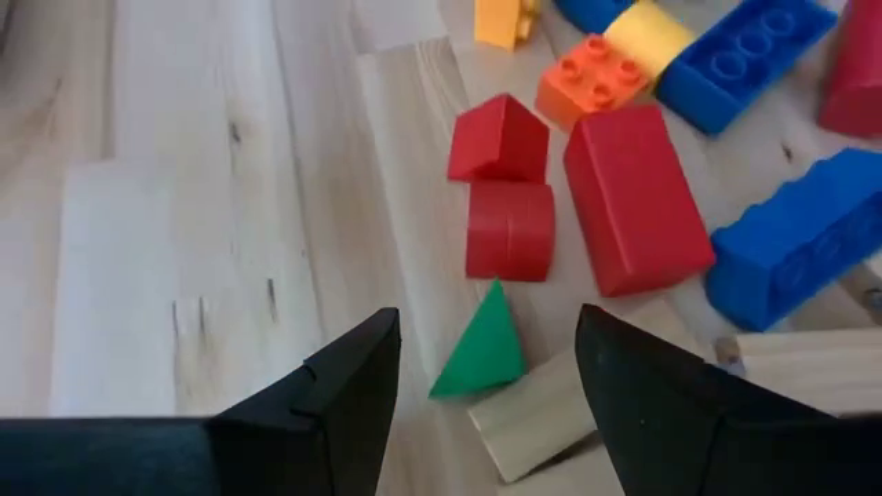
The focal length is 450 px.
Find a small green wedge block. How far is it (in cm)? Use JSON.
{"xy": [481, 343], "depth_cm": 12.9}
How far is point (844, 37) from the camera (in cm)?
18.2
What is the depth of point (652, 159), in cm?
14.8
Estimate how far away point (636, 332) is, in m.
0.089
